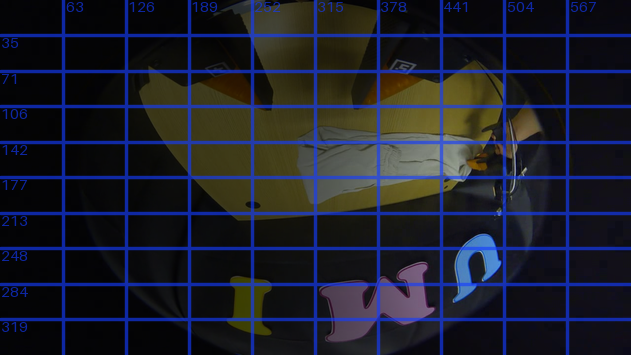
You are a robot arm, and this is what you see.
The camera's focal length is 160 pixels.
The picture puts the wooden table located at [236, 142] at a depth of 0.327 meters.
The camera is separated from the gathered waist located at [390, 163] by 0.368 meters.
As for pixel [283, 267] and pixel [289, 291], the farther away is pixel [283, 267].
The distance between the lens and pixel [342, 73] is 0.230 meters.
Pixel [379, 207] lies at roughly 0.615 meters from the camera.
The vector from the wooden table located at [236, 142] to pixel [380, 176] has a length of 0.386 meters.
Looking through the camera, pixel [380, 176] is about 0.412 meters away.
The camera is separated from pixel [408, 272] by 0.345 meters.
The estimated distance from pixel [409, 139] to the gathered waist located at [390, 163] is 0.099 meters.
